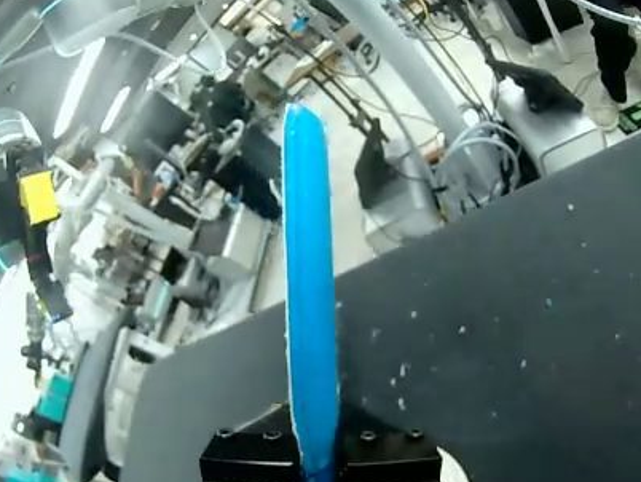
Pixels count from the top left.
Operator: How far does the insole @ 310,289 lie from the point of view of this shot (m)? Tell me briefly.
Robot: Looking through the camera, the insole @ 310,289 is about 0.08 m away.
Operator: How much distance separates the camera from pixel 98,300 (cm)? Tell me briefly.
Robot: The distance from the camera to pixel 98,300 is 353 cm.
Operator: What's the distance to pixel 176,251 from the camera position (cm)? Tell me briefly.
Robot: In this image, the depth of pixel 176,251 is roughly 229 cm.
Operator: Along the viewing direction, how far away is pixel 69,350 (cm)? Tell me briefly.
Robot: From the viewpoint of this photo, pixel 69,350 is 248 cm away.
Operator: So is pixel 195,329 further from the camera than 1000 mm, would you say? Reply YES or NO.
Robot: YES.
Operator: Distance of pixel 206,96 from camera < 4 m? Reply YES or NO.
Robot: YES.
